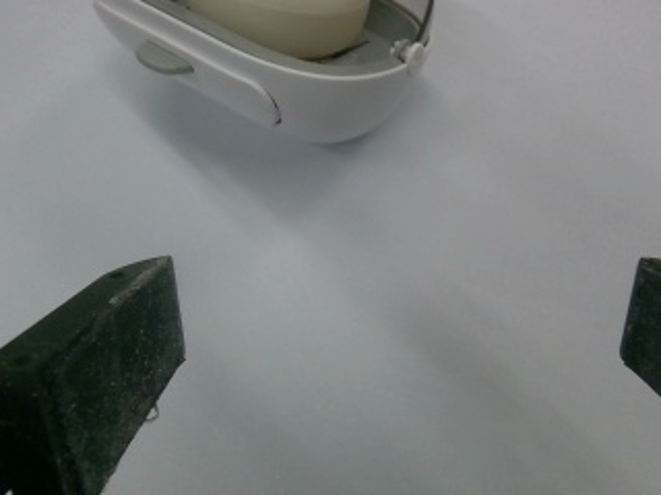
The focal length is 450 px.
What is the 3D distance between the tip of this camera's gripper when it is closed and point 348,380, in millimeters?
63

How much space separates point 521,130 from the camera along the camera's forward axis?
18.0cm

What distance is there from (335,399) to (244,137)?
11.8 cm

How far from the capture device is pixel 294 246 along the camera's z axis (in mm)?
179

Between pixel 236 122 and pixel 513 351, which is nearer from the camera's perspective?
pixel 513 351

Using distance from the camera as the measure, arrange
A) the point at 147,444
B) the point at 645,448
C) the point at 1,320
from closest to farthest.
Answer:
the point at 645,448
the point at 147,444
the point at 1,320

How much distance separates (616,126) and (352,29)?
11.3cm

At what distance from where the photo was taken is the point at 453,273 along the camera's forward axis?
0.541ft

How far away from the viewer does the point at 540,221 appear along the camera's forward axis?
0.166 metres

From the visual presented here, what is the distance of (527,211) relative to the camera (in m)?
0.168

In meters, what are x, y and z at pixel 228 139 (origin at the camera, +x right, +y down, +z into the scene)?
(-0.045, -0.048, 0.203)

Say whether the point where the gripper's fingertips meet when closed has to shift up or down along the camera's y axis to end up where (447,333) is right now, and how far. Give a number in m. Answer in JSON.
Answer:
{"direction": "down", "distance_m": 0.024}

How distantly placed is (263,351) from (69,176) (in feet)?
0.406

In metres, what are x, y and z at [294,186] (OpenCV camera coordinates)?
(-0.015, -0.025, 0.189)

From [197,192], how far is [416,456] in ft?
0.442

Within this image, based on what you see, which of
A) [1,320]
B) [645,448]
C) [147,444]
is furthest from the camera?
[1,320]

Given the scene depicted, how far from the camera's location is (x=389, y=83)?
14.9 centimetres

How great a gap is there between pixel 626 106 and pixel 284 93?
0.464 ft

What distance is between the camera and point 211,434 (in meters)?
0.160

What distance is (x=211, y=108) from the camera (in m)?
0.210

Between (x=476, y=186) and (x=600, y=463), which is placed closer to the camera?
(x=600, y=463)

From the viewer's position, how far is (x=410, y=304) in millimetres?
164

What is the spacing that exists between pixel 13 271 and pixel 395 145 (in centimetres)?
16.8

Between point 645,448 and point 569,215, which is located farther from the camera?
point 569,215

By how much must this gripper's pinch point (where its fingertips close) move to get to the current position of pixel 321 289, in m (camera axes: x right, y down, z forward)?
(-0.021, 0.010, 0.060)

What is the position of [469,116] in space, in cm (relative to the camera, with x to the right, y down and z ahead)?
(5.9, -5.6, 18.7)

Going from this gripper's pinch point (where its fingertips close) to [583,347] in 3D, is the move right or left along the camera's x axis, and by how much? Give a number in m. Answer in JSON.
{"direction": "right", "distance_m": 0.070}
